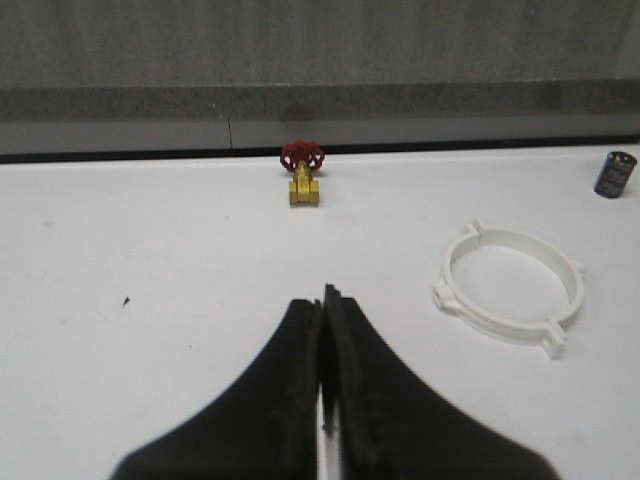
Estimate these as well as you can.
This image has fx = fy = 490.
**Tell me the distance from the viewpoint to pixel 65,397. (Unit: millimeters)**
364mm

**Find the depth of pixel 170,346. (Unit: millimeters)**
401mm

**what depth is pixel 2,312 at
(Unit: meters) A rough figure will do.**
0.42m

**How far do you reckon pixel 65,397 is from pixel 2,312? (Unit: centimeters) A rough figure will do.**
12cm

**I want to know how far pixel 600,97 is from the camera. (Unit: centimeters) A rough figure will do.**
60cm

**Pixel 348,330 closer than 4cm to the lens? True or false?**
false

